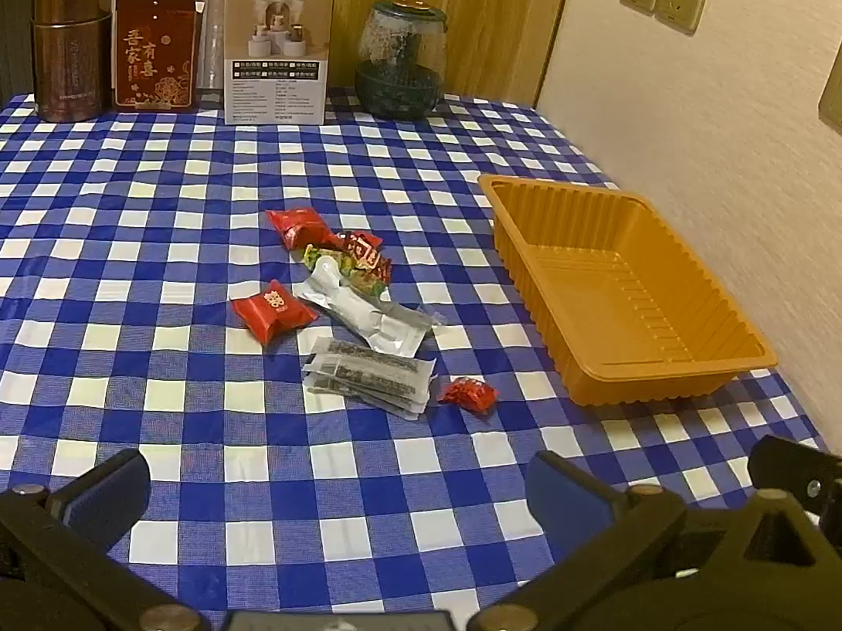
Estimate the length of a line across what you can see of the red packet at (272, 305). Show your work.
Physical size ≈ 3.5 cm
Opposite edges: (265, 290), (285, 332)
Apparent size = sqrt((285 - 265)^2 + (332 - 290)^2) = 47 px
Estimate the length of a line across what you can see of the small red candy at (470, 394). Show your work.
Physical size ≈ 4.0 cm
Opposite edges: (444, 384), (496, 404)
Apparent size = sqrt((496 - 444)^2 + (404 - 384)^2) = 56 px
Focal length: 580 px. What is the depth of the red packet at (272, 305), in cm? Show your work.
Depth = focal length * physical size / apparent size = 580 * 3.5 / 47 = 43.2 cm
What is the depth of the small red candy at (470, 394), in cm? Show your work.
Depth = focal length * physical size / apparent size = 580 * 4.0 / 56 = 41.4 cm
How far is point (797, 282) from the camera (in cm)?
44.3
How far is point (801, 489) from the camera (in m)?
0.132
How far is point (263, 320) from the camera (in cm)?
42.0
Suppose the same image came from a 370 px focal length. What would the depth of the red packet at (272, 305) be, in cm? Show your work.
Depth = focal length * physical size / apparent size = 370 * 3.5 / 47 = 27.6 cm
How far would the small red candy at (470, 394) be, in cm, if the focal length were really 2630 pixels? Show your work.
Depth = focal length * physical size / apparent size = 2630 * 4.0 / 56 = 187.9 cm
